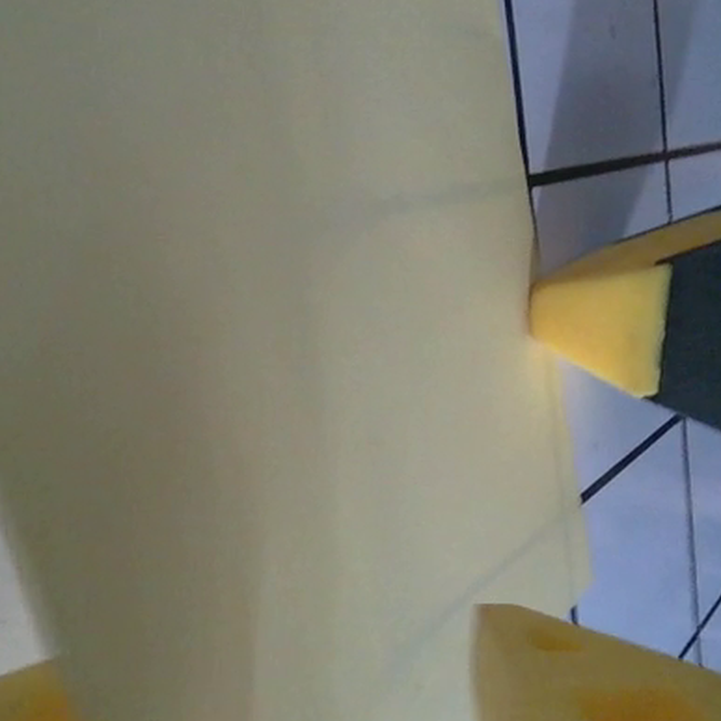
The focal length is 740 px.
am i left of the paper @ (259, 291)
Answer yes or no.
No

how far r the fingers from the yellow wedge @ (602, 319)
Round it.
5 inches

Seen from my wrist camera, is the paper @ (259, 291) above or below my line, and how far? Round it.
1 inch up

